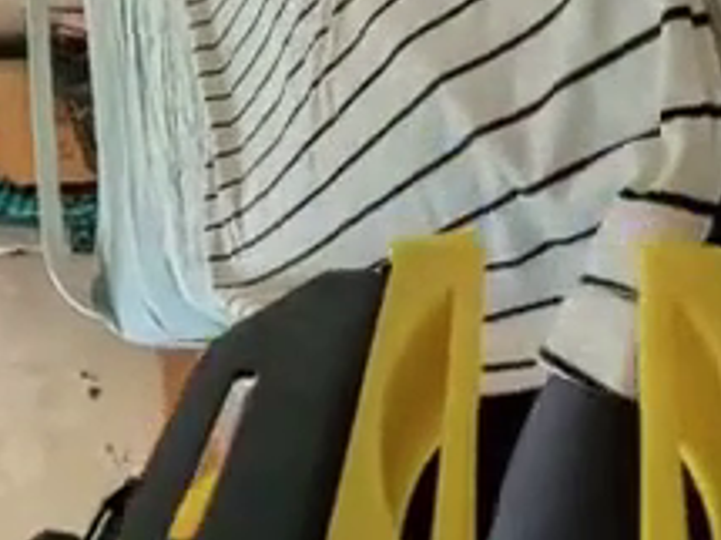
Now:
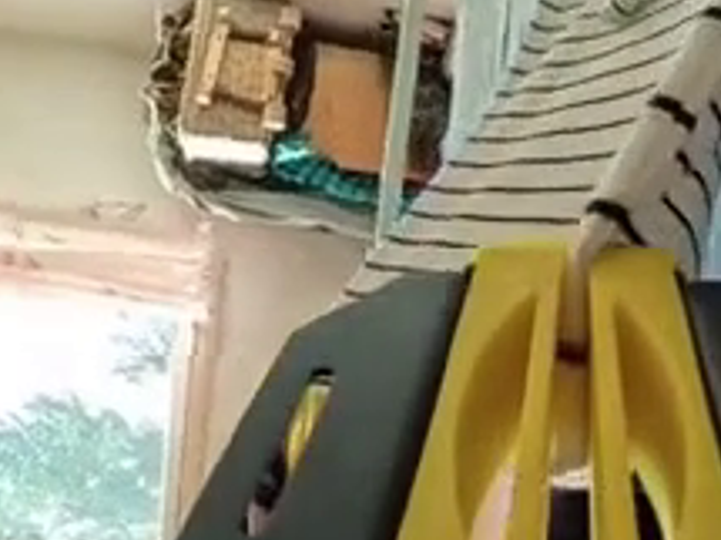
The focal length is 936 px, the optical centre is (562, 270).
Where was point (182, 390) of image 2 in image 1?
out of view
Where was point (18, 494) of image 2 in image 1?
out of view
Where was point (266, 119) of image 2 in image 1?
out of view
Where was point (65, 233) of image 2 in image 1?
out of view
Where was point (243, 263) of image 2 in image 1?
out of view
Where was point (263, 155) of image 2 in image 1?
out of view
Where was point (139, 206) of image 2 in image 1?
out of view
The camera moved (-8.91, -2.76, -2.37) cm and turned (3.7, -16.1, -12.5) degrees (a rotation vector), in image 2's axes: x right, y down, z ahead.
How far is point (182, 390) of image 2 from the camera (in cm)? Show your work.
In image 1: out of view, so can't triangulate
Estimated depth ~ 380.9 cm
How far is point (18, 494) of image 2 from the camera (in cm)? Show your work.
In image 1: out of view, so can't triangulate
Estimated depth ~ 377.2 cm
